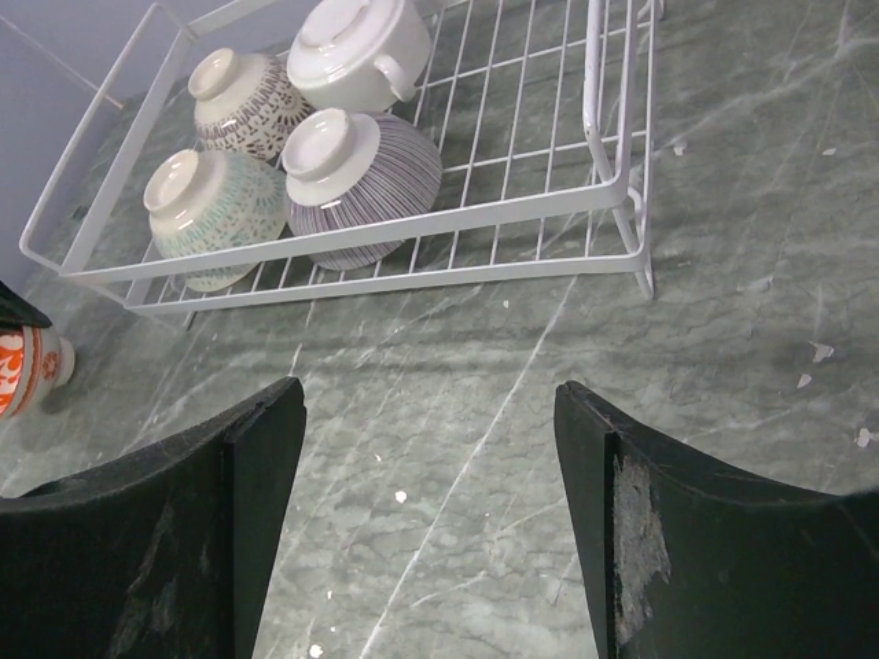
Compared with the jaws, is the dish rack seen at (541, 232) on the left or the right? right
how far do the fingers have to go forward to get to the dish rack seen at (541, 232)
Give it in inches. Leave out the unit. 7.2
